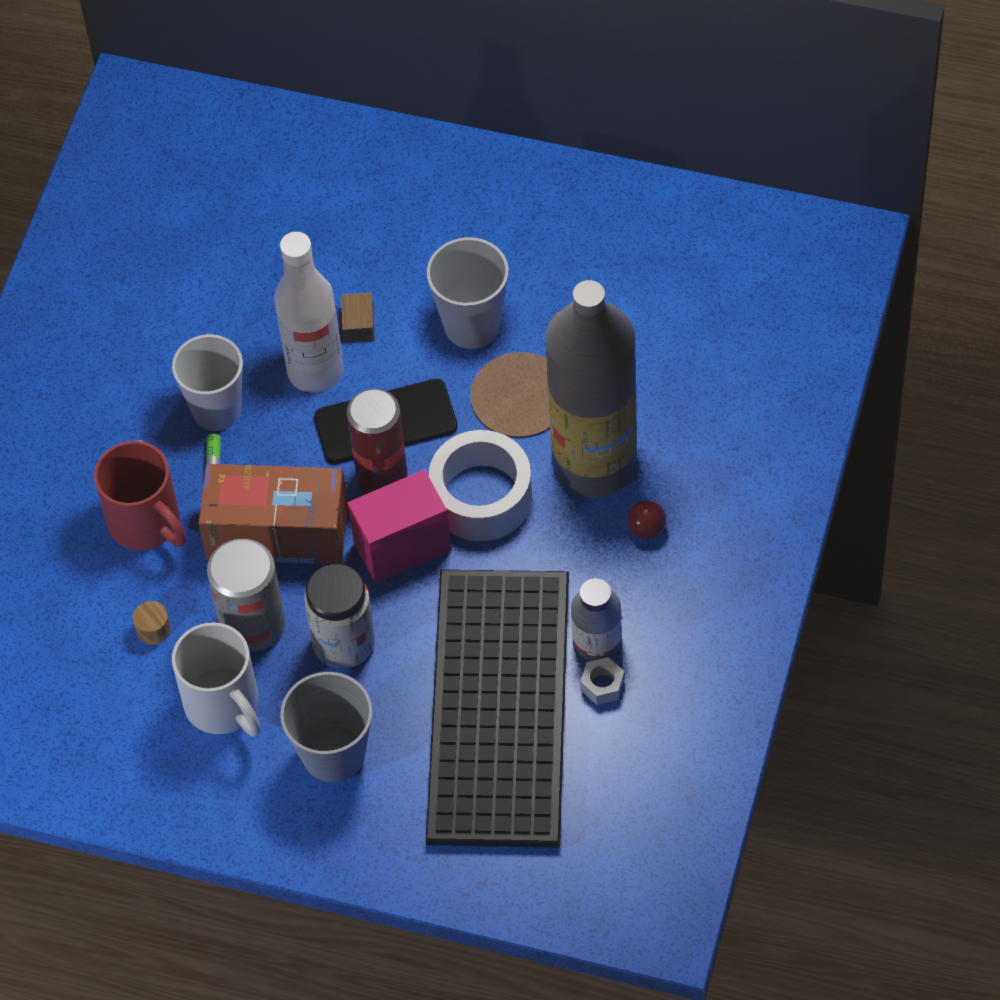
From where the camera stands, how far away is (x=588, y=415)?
11.444 feet

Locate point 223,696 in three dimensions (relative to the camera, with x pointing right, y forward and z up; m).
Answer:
(-0.269, 3.440, -0.191)

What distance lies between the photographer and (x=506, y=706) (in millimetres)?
3490

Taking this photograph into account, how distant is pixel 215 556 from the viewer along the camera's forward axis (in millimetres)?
3468

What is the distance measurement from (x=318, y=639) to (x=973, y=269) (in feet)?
5.248

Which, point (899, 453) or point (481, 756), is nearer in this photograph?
point (481, 756)

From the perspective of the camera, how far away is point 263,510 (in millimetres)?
3547

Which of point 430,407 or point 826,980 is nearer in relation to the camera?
point 430,407

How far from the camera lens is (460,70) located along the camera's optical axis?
3784 mm

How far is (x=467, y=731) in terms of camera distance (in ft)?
11.409

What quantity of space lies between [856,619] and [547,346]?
3.937ft

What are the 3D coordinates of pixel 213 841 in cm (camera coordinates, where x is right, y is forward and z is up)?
(-27.9, 344.7, -33.3)

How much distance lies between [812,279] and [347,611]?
2.182 feet

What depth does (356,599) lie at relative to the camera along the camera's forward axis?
11.308 ft

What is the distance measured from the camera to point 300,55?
151.22 inches

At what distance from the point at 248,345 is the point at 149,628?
14.31 inches

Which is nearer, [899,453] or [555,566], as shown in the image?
[555,566]
